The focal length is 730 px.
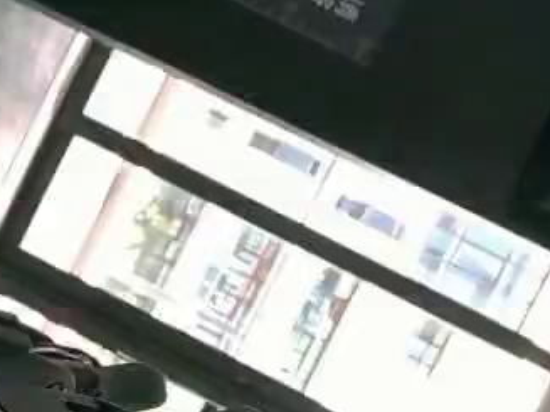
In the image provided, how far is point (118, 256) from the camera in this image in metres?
2.620

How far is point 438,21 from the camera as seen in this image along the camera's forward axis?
1.331ft

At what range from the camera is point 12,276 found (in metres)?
2.542

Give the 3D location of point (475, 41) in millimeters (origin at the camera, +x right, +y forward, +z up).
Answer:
(107, 404, 88)

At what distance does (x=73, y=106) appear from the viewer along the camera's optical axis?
2.494 m

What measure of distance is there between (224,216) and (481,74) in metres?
2.245

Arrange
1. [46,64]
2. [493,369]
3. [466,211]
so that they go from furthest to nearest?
[493,369] > [46,64] > [466,211]

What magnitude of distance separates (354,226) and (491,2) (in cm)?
223.9

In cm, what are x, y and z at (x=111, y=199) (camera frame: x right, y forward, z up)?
(-59.9, 264.2, 2.2)

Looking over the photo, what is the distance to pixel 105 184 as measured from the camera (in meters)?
2.644

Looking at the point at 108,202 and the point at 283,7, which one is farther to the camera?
the point at 108,202

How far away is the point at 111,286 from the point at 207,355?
437mm

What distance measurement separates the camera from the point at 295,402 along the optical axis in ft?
8.167

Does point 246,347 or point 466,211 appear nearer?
point 466,211

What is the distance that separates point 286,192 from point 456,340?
0.793 metres

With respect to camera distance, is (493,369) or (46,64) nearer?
(46,64)

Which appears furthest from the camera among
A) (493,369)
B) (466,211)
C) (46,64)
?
(493,369)

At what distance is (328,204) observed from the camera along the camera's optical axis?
2.642 metres

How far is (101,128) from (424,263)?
125.5 centimetres

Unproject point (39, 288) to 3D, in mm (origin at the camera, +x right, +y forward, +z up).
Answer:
(-843, 2539, -296)

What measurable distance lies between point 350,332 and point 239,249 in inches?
19.37

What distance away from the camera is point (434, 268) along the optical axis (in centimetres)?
260.5

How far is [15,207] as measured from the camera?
2476mm
